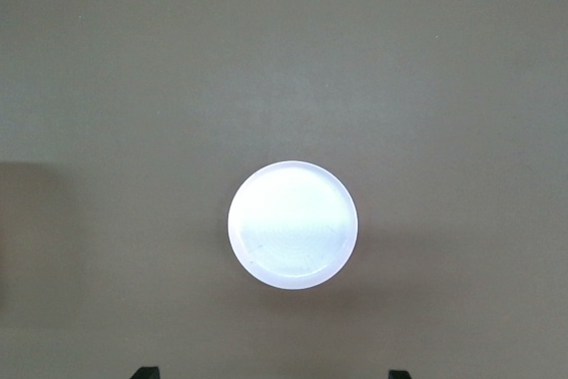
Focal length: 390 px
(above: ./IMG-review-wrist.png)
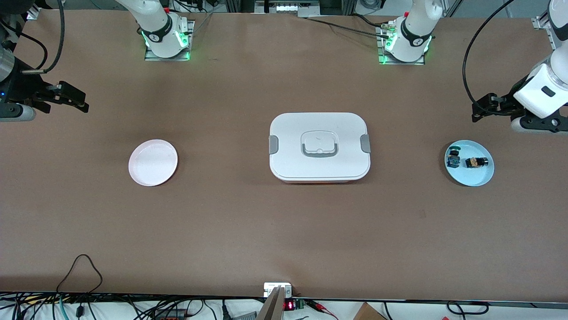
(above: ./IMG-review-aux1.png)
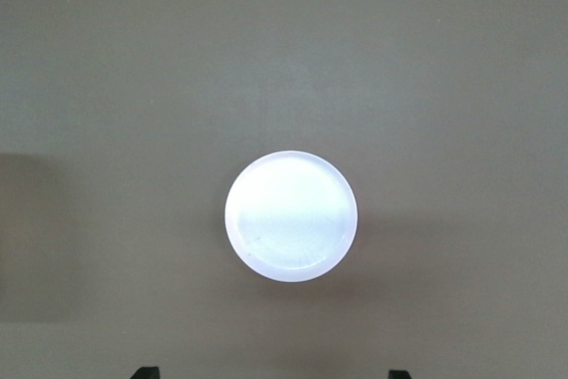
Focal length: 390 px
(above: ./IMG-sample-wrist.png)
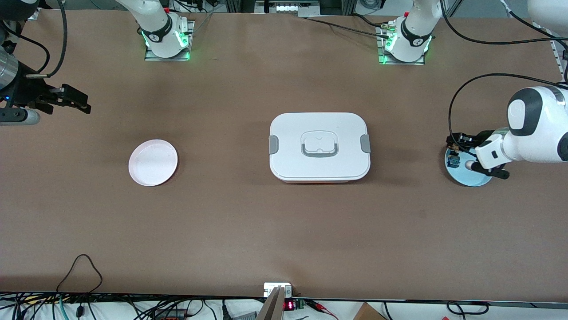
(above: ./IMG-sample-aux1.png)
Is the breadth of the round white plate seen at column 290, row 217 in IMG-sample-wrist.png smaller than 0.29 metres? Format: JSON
{"result": true}
